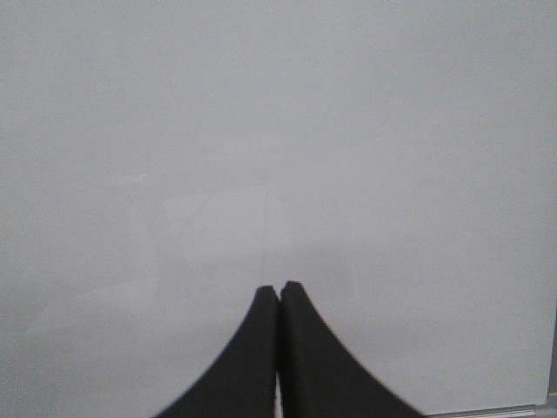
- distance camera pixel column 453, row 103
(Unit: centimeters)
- I'd say 28.4 centimeters.
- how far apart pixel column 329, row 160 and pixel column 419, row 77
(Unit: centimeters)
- ~7.9 centimeters
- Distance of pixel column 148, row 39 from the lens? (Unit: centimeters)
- About 27.5 centimeters.
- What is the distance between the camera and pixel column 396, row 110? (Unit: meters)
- About 0.287 meters from the camera.
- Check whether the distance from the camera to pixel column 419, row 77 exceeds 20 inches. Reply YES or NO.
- NO
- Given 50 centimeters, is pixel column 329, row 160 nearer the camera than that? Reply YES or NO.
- YES
